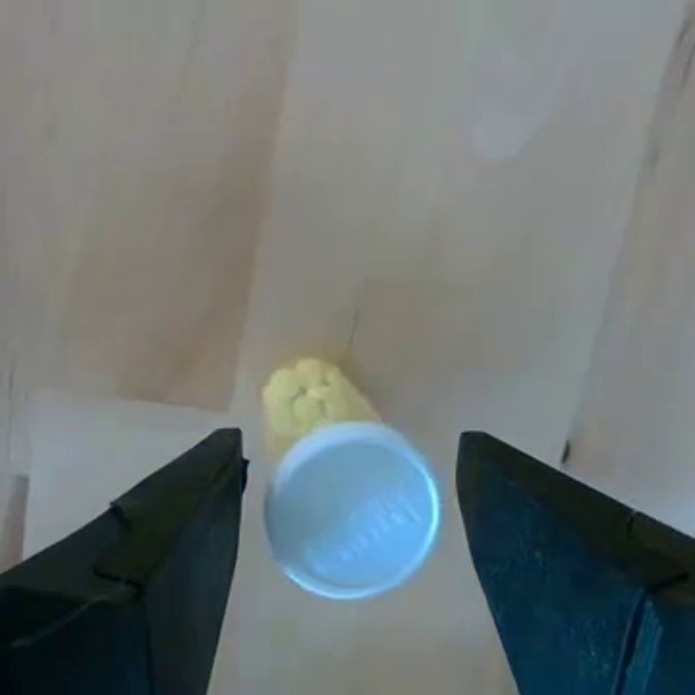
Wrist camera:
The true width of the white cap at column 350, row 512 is 2.7 centimeters.
